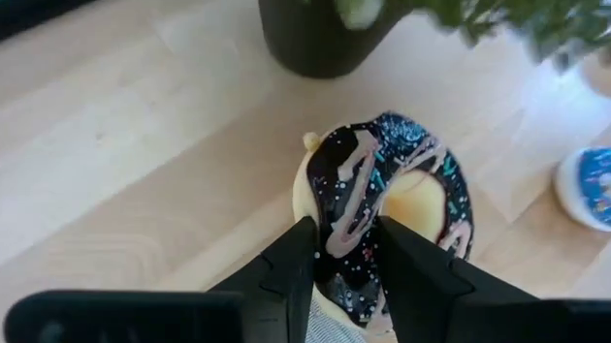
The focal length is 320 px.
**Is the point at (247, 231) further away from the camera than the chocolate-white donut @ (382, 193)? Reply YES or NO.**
YES

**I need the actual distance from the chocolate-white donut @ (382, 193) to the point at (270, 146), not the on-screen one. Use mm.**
approximately 84 mm

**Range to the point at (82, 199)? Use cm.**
approximately 14.5 cm

